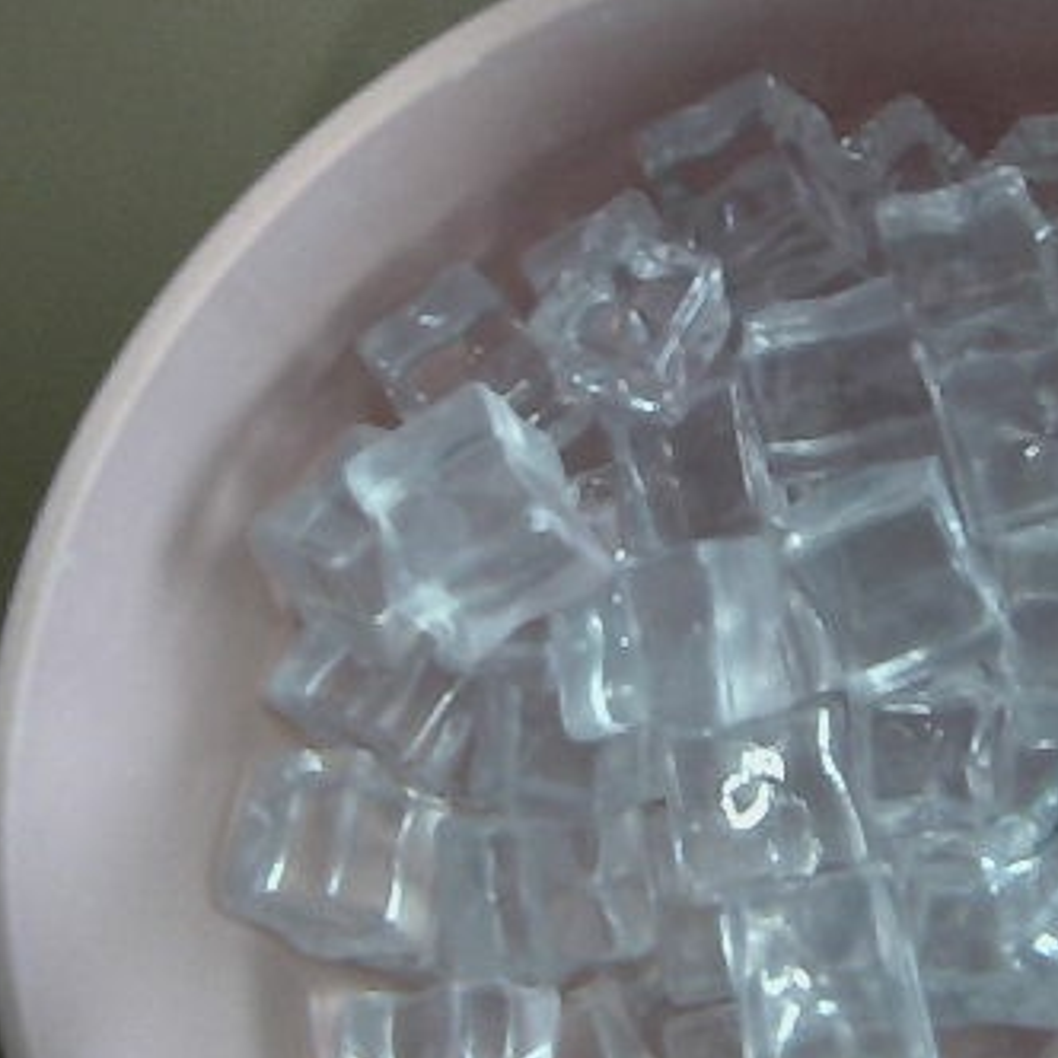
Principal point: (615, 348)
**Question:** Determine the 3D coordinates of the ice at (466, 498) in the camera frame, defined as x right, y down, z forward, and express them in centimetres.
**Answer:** (-1.8, 1.8, 17.4)

